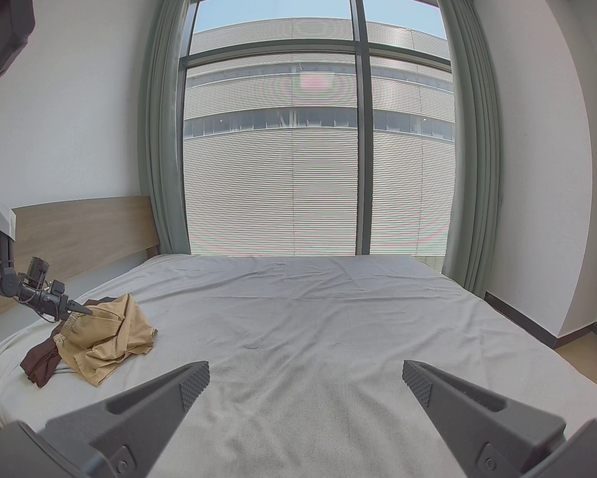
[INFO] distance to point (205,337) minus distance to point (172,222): -0.90 m
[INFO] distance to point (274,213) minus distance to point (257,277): 0.54 m
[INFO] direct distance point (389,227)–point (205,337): 1.39 m
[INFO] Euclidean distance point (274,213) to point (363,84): 1.17 m
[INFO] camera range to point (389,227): 1.48 m
